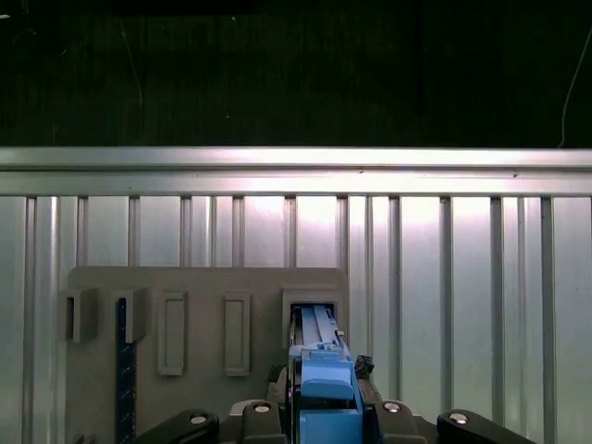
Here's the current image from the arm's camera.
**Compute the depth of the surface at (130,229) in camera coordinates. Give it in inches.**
10.9 inches

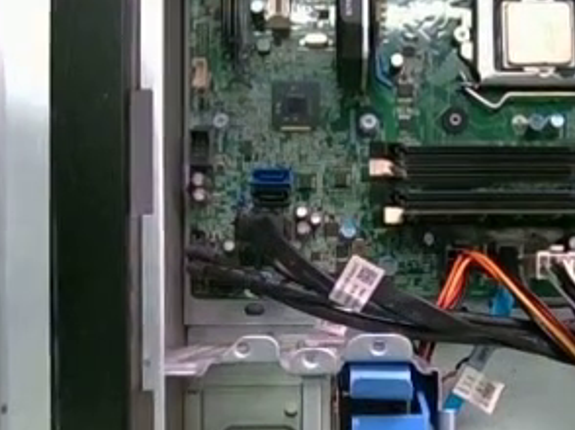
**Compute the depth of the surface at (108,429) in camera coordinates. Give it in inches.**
7.4 inches

